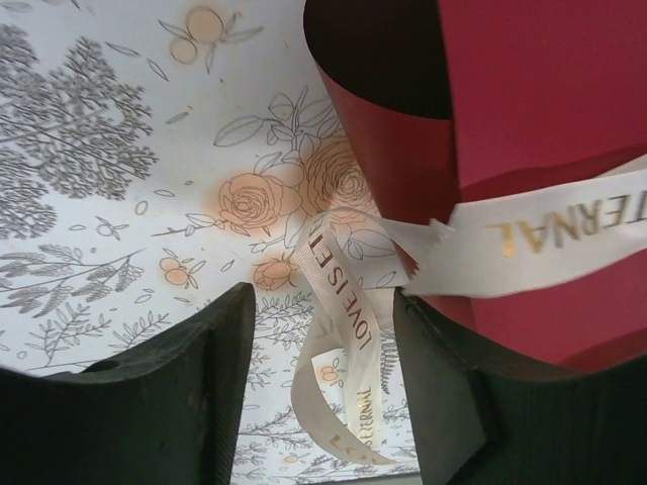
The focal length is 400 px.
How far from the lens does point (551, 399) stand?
4.6 centimetres

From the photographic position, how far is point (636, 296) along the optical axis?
122 millimetres

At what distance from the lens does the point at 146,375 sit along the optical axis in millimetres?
65

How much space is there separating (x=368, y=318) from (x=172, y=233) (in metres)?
0.100

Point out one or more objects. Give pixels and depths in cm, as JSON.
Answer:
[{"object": "paper", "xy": [537, 130], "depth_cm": 8.8}]

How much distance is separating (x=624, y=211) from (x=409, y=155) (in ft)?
0.189

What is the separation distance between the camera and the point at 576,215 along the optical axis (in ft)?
0.325

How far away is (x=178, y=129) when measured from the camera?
5.81 inches

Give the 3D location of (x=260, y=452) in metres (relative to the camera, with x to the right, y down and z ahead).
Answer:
(-0.041, 0.146, 0.275)

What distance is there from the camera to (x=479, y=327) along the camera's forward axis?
12.1cm

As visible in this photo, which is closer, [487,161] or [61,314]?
[487,161]

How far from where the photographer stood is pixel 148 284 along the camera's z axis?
0.609 ft

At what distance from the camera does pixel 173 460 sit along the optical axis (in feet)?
0.241

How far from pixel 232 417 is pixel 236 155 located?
0.312 feet

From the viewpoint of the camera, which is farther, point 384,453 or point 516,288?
point 384,453

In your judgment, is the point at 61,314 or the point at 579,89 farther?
the point at 61,314

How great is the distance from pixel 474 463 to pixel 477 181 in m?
0.060

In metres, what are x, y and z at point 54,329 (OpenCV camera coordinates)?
(-0.132, 0.043, 0.195)
